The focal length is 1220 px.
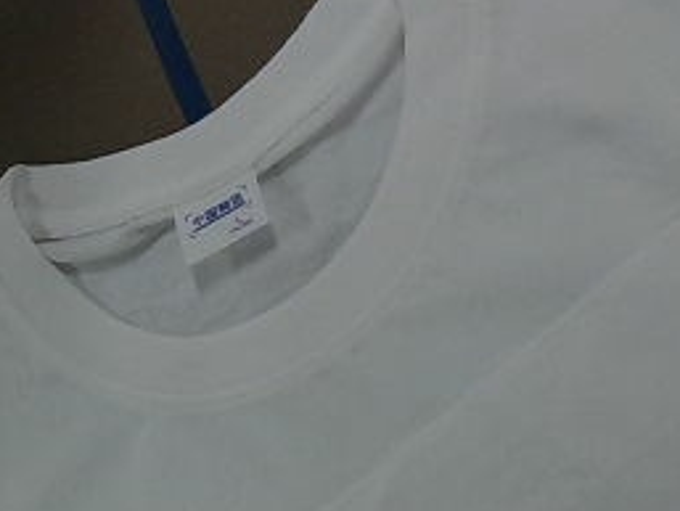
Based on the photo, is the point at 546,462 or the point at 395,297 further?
the point at 395,297

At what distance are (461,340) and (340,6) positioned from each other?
11.9 cm

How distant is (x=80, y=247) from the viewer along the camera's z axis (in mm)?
420

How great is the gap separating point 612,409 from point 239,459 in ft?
0.367

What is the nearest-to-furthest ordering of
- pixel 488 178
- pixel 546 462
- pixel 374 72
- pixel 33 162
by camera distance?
pixel 546 462
pixel 488 178
pixel 374 72
pixel 33 162

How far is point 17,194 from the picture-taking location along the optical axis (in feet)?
1.428

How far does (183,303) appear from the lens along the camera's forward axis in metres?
0.400

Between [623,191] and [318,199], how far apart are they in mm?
91

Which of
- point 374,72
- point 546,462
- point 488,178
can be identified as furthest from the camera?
point 374,72

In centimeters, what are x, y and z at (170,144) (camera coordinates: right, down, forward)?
(-5.7, -3.8, 41.8)

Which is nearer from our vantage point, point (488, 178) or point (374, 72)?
point (488, 178)

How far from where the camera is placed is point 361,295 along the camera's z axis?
37.7 cm

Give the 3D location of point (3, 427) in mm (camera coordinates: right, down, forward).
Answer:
(-117, 59, 413)

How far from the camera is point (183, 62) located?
42.5 cm

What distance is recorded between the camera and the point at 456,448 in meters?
0.353

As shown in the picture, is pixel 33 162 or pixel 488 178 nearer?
pixel 488 178

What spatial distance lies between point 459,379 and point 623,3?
0.380 feet

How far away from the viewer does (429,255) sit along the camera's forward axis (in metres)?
0.372

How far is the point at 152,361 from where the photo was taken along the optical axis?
399 mm

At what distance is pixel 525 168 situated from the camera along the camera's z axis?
0.368m

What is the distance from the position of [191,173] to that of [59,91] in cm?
6.9

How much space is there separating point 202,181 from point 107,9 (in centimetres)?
8.3

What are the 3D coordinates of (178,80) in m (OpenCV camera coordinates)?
(-0.055, -0.060, 0.424)
